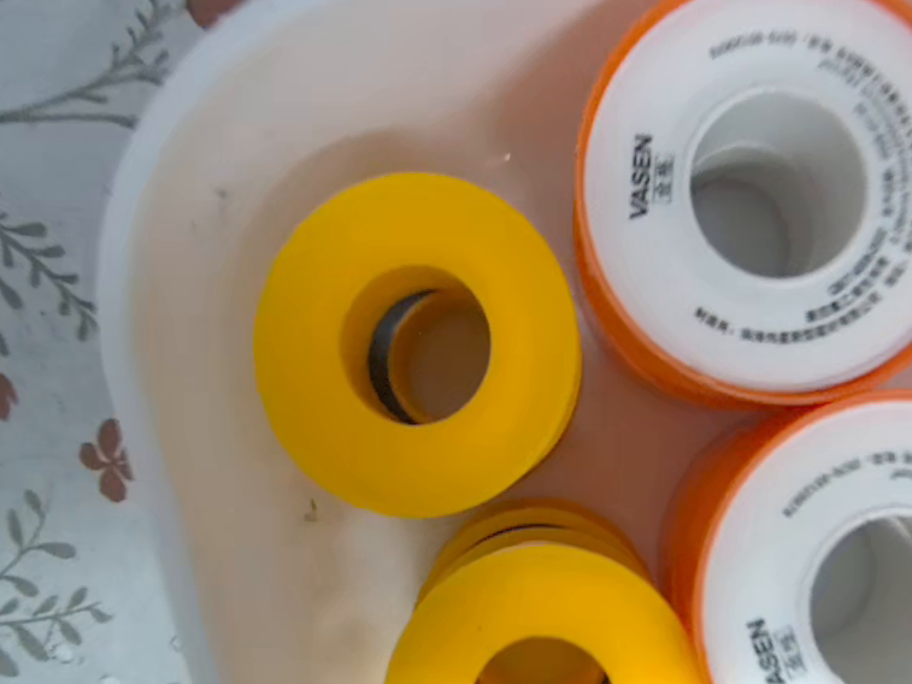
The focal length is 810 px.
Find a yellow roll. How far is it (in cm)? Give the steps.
Pixel: (416, 233)
Endpoints: (259, 389), (570, 301)
Apparent size = √((570 − 259)² + (389 − 301)²) = 323 px
Physical size ≈ 5.3 cm
Distance = focal length × physical size ÷ apparent size = 810 × 5.3 ÷ 323 = 13.3 cm
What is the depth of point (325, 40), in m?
0.133
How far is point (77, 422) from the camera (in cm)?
18.3
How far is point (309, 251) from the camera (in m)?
0.138
